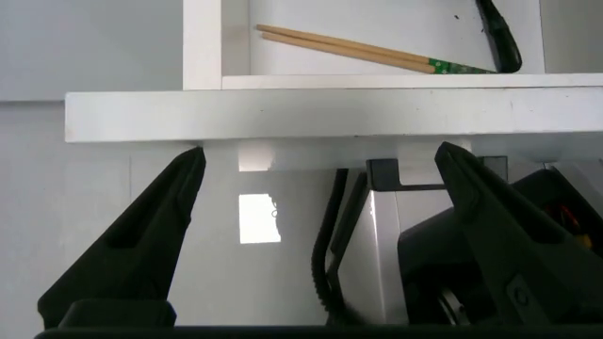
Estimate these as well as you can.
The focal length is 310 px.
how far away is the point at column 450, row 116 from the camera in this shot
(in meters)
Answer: 0.129 m
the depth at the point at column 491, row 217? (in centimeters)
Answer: 9.4 cm
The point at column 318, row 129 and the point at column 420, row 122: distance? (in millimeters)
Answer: 42 mm
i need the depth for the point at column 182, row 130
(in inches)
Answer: 4.9 in
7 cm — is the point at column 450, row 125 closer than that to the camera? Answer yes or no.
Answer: no
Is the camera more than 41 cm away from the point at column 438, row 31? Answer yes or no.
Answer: no
